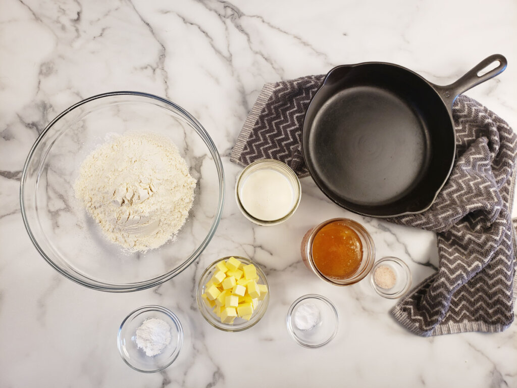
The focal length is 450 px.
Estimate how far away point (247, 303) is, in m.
0.56
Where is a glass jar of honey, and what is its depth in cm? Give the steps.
Pixel: (339, 251)
Edges: (301, 242), (373, 259)
Apparent size = √((373 - 301)² + (259 - 242)²) = 74 px
True size ≈ 9.8 cm
Distance = focal length · true size / apparent size = 450 · 9.8 / 74 = 59.6 cm
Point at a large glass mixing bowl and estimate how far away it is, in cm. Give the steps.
Pixel: (71, 217)
Edges: (42, 254), (198, 123)
Apparent size = √((198 - 42)² + (254 - 123)²) = 204 px
True size ≈ 27.3 cm
Distance = focal length · true size / apparent size = 450 · 27.3 / 204 = 60.2 cm
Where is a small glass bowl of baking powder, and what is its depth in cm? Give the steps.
Pixel: (150, 339)
Edges: (131, 367), (170, 310)
Apparent size = √((170 - 131)² + (367 - 310)²) = 69 px
True size ≈ 9.2 cm
Distance = focal length · true size / apparent size = 450 · 9.2 / 69 = 60.0 cm
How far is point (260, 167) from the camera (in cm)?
60.1
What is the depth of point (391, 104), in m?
0.64
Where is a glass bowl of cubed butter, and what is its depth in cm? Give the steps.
Pixel: (233, 294)
Edges: (225, 330), (240, 256)
Apparent size = √((240 - 225)² + (330 - 256)²) = 76 px
True size ≈ 9.6 cm
Distance = focal length · true size / apparent size = 450 · 9.6 / 76 = 56.8 cm
